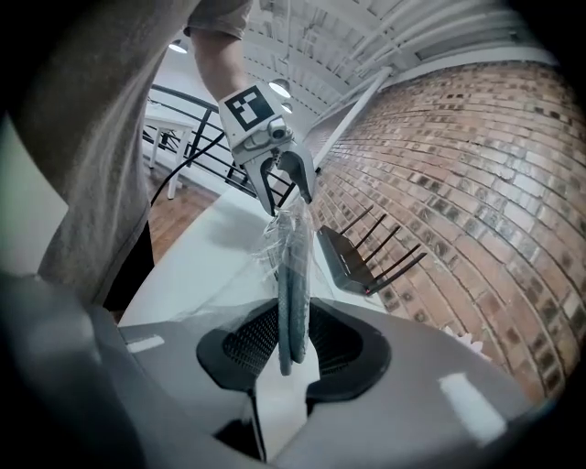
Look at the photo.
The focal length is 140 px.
**Question:** depth of point 325,136
1. 229.2cm
2. 151.2cm
**Answer:** 1.

**Question:** Point 212,188 is how far from the camera?
1. 157.4cm
2. 43.8cm
3. 83.0cm
4. 298.5cm
**Answer:** 1.

**Question:** From this vantage point, how far off is point 387,265?
1. 21.2cm
2. 46.3cm
**Answer:** 2.

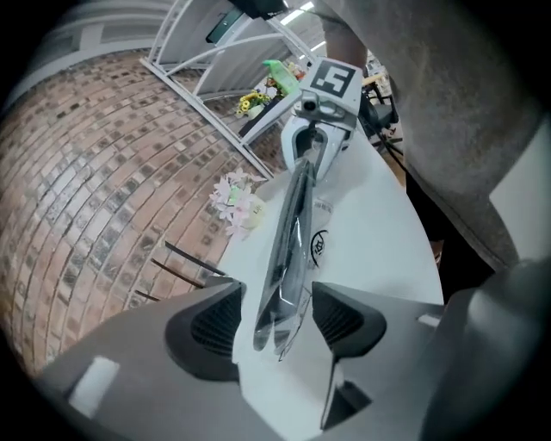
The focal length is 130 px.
**Question:** depth of point 361,240
1. 9.5cm
2. 18.9cm
**Answer:** 2.

**Question:** Point 343,239 is how far from the camera?
1. 37.8cm
2. 21.4cm
3. 12.2cm
**Answer:** 2.

**Question:** From this vantage point, how far off is point 256,155?
1. 86.7cm
2. 172.0cm
**Answer:** 1.

